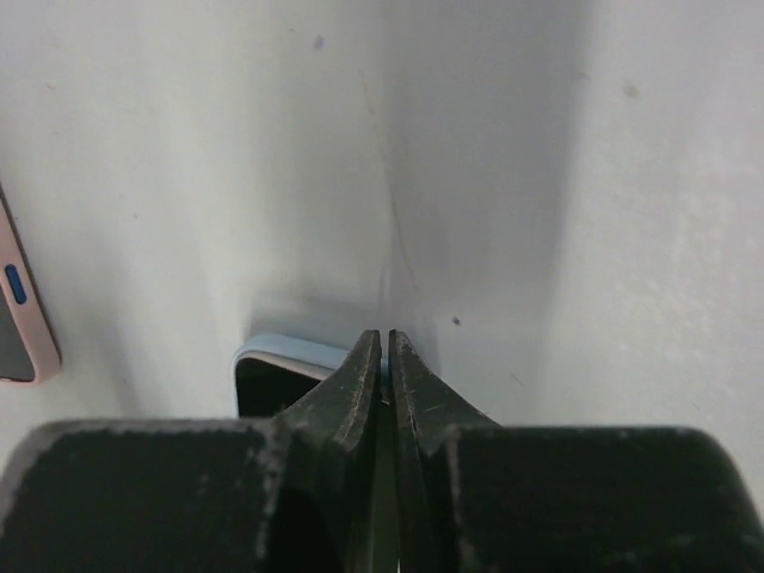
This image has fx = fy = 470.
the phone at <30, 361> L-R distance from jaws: left by 17 centimeters
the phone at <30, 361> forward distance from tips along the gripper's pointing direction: 3 centimeters
